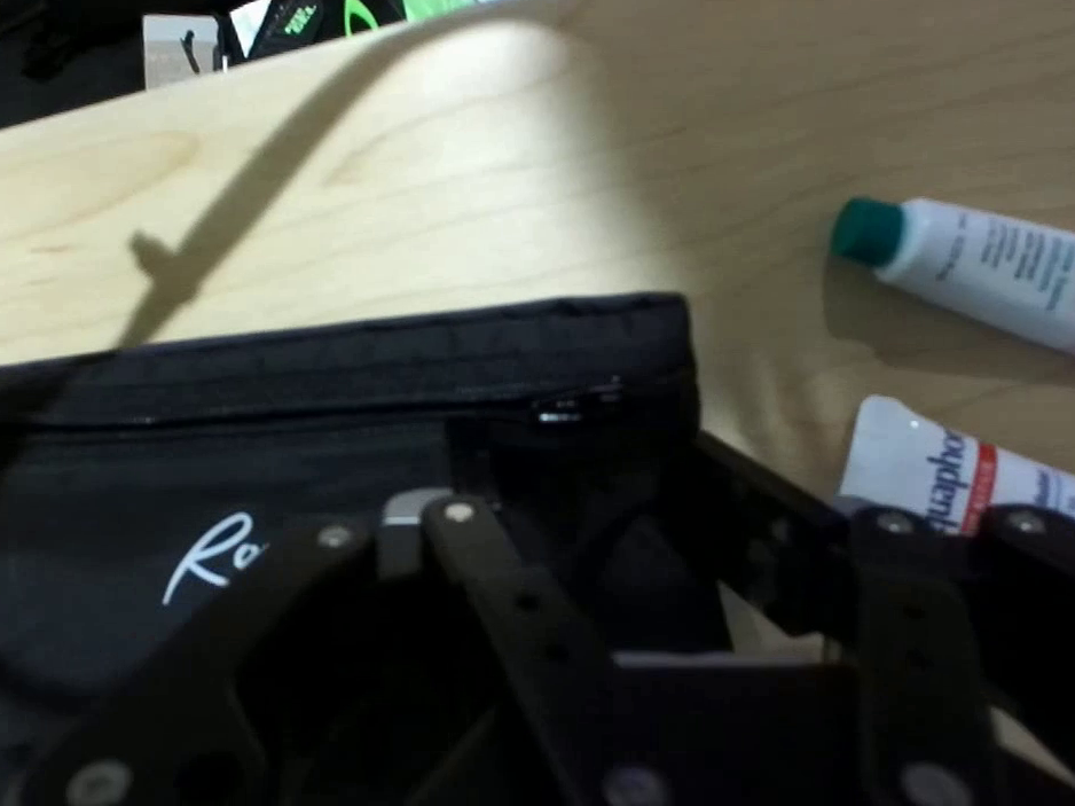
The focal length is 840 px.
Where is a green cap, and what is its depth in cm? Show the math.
Position in the image: (870, 219)
Endpoints: (858, 262), (876, 200)
Size in the image = sqrt((876 - 858)**2 + (262 - 200)**2) = 65 px
True size ~ 1.1 cm
Distance from the camera = focal length * true size / size in the image = 840 * 1.1 / 65 = 14.2 cm
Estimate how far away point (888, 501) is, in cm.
15.7
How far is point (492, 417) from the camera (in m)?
0.151
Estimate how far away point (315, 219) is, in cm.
18.0
